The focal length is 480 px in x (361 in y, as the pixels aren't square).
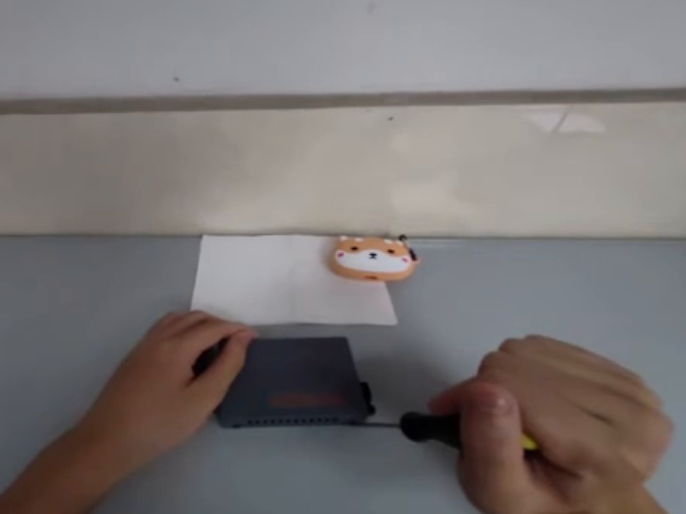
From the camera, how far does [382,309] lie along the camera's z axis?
1.400 ft

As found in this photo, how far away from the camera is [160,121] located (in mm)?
353

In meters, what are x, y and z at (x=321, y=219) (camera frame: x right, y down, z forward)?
(-0.023, -0.046, 0.459)

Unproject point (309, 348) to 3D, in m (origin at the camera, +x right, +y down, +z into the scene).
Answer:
(-0.028, 0.085, 0.359)

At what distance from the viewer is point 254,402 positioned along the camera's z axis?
33.1 cm

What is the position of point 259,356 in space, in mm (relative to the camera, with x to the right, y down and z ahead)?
(-61, 92, 347)

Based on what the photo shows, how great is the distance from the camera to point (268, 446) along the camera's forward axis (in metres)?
0.329

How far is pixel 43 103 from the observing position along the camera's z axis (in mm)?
325

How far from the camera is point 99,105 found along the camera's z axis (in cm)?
33.4

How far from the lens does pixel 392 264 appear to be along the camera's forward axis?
433 millimetres

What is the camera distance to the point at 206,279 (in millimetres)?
422

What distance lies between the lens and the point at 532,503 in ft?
0.724
